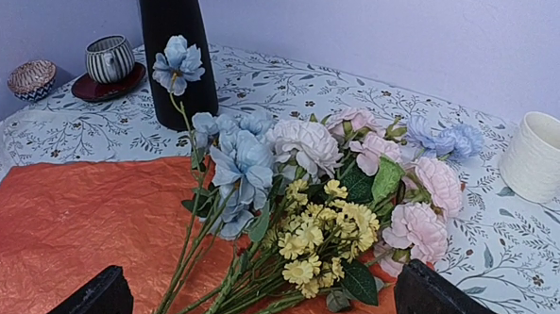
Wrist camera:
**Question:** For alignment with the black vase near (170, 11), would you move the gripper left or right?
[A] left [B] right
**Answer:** [A] left

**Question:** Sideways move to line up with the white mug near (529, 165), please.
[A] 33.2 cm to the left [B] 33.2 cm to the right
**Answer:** [B] 33.2 cm to the right

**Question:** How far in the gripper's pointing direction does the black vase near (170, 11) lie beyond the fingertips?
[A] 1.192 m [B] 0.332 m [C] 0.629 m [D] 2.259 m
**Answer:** [B] 0.332 m

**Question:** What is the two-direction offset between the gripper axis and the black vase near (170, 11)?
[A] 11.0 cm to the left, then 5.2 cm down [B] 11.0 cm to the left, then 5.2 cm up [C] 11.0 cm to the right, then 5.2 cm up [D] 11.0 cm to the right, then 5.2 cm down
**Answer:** [B] 11.0 cm to the left, then 5.2 cm up

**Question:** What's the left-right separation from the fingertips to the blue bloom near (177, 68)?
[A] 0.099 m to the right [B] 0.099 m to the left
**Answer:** [B] 0.099 m to the left

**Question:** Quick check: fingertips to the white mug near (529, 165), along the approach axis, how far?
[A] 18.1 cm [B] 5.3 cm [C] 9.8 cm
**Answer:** [A] 18.1 cm

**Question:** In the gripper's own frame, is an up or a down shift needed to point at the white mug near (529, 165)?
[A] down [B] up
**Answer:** [A] down

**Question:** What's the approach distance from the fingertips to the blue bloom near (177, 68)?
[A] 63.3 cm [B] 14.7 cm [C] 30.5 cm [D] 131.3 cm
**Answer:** [C] 30.5 cm

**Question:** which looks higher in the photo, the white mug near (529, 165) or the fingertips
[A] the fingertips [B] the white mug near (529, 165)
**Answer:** [B] the white mug near (529, 165)

